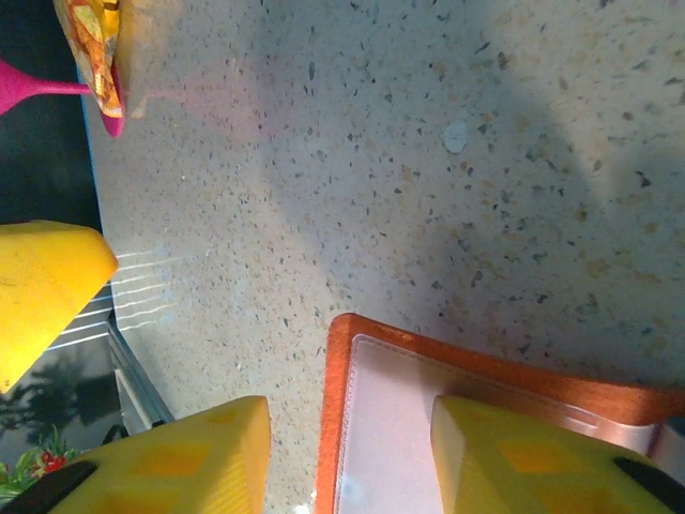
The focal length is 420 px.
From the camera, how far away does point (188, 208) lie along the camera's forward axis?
0.257m

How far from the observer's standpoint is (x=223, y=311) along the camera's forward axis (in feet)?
0.806

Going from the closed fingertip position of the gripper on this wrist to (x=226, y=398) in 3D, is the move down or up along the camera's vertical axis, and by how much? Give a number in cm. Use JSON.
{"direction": "down", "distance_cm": 5.5}

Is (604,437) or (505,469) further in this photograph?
(604,437)

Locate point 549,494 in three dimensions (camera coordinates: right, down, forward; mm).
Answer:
(28, 32, 57)

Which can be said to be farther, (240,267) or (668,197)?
(240,267)

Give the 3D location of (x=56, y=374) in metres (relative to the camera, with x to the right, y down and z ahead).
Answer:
(-0.380, 0.149, 0.548)

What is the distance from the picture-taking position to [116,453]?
0.219ft

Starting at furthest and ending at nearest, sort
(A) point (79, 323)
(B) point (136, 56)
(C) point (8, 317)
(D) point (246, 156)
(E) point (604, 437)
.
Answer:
(A) point (79, 323)
(B) point (136, 56)
(D) point (246, 156)
(C) point (8, 317)
(E) point (604, 437)

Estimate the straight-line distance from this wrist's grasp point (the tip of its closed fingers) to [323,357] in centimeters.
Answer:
8.0

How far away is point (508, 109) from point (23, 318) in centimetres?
15.1

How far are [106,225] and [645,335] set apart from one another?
494mm

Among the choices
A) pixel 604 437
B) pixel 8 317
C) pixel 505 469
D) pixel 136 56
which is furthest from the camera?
pixel 136 56

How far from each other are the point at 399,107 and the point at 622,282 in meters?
0.071

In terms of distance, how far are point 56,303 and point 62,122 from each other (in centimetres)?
45.0

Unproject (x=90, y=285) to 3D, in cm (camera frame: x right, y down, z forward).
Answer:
(-8.0, 0.8, 13.2)

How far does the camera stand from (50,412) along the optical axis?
55.8 centimetres

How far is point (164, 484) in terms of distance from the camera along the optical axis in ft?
0.195

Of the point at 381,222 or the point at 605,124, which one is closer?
the point at 605,124

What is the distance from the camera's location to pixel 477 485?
0.207 feet

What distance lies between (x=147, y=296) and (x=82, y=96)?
234 mm

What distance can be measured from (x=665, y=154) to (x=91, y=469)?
108 millimetres

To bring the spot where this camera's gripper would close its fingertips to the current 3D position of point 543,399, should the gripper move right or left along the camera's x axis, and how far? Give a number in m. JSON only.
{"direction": "right", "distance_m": 0.040}

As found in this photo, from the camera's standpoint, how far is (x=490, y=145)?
0.099 metres

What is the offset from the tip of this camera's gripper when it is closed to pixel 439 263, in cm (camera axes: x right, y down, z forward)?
(2.5, -3.4, 2.5)

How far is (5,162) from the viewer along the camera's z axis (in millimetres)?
453

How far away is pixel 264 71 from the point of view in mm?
166
